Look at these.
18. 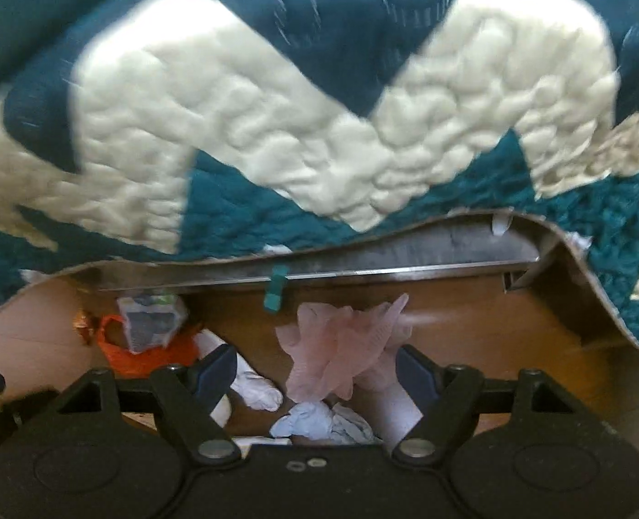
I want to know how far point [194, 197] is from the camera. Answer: 167 mm
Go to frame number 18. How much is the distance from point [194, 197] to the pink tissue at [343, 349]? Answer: 219 mm
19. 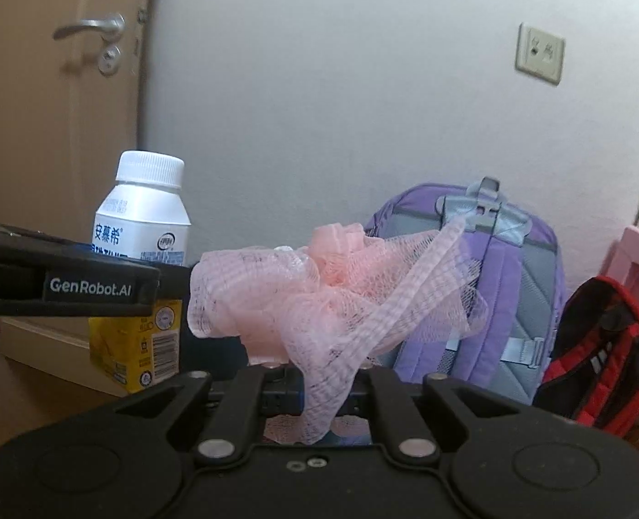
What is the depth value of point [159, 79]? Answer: 557 mm
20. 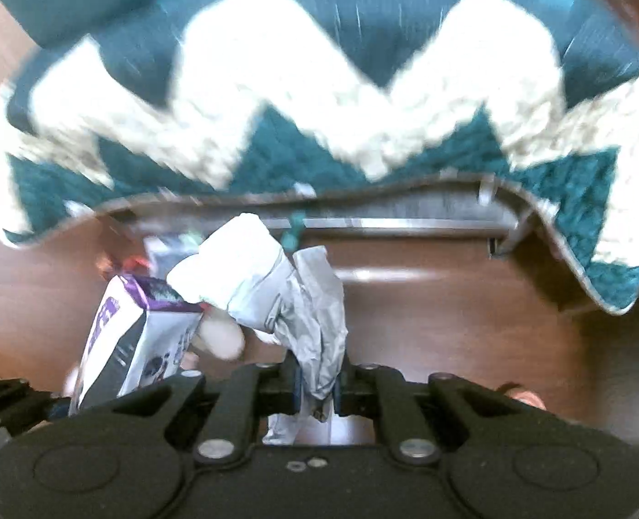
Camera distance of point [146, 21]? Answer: 171 mm
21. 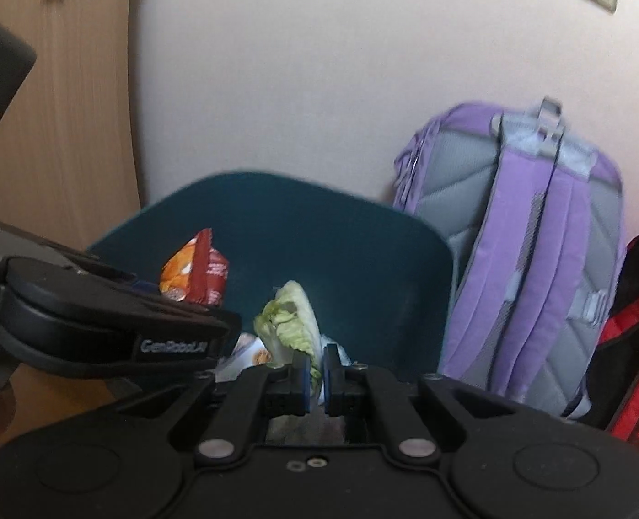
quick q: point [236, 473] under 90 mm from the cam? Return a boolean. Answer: true
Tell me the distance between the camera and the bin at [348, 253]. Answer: 306 mm
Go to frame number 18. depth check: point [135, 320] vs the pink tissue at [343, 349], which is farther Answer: point [135, 320]
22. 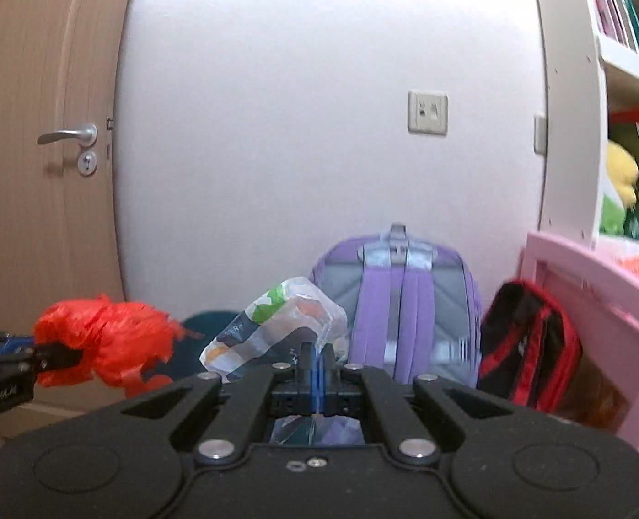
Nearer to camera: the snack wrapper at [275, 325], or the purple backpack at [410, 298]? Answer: the snack wrapper
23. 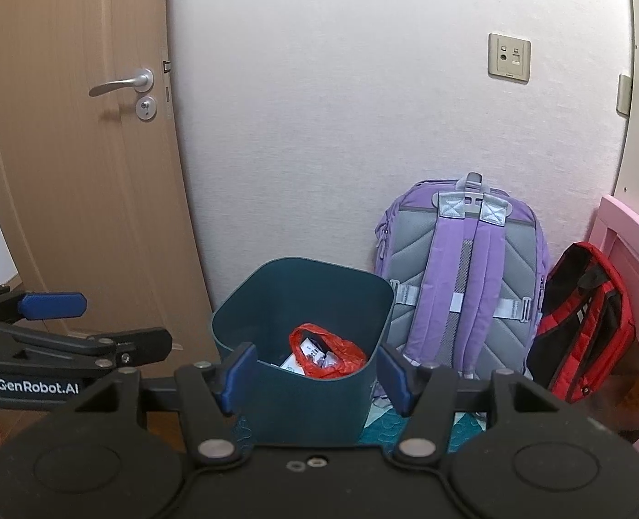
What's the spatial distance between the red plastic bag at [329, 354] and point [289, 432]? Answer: 159 mm
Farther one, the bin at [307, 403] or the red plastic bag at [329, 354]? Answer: the red plastic bag
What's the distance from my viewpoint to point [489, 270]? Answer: 531 mm
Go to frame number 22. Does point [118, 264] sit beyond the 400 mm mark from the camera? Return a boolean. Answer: true
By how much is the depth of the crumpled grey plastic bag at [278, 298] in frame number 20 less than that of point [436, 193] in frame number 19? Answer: 338 mm
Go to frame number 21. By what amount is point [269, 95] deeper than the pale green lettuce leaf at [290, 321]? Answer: 339 mm
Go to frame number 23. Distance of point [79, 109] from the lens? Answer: 592 mm
